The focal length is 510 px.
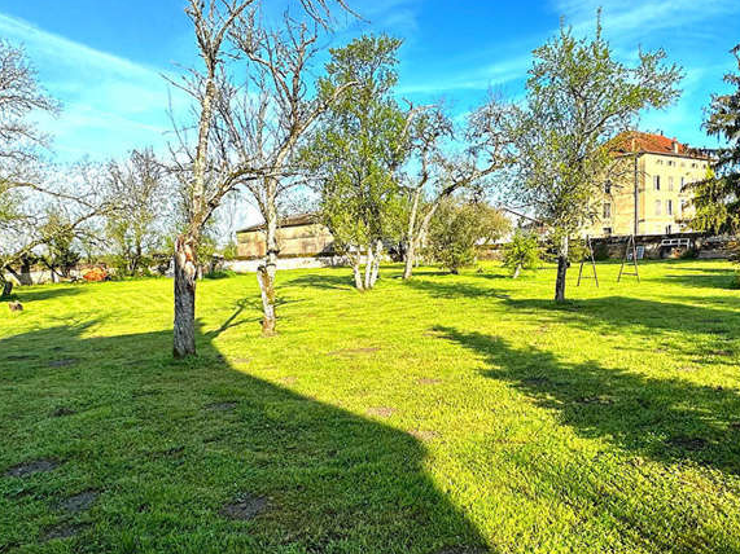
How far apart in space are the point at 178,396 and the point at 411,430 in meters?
3.68

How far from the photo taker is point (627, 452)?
4.43 m

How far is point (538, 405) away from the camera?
6.00 meters

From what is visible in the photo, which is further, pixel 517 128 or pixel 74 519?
pixel 517 128

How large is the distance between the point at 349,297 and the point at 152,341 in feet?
33.4

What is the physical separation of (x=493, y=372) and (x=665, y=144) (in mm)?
55258

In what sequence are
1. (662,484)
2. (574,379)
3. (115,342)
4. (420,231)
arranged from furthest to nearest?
(420,231) > (115,342) > (574,379) > (662,484)

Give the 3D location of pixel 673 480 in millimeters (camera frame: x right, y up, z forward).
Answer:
(2441, -1648, 3807)

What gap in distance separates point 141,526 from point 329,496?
1355 millimetres

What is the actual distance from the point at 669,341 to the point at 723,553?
7331mm

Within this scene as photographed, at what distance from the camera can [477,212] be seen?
3514 cm

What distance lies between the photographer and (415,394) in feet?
22.5

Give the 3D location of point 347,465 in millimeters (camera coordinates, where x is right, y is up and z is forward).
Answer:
(-184, -1759, 4621)

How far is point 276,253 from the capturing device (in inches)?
530

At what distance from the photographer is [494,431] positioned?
523 centimetres

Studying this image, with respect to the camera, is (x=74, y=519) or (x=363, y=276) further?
(x=363, y=276)

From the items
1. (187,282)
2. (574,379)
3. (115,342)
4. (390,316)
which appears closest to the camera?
(574,379)

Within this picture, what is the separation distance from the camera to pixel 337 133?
22.2m

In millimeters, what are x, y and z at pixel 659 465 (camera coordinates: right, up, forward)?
(2502, -1638, 4114)

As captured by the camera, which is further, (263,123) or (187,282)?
(263,123)

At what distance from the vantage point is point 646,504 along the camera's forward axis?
3.49m

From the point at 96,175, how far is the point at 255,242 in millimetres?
38300

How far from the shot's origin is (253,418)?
6152 mm
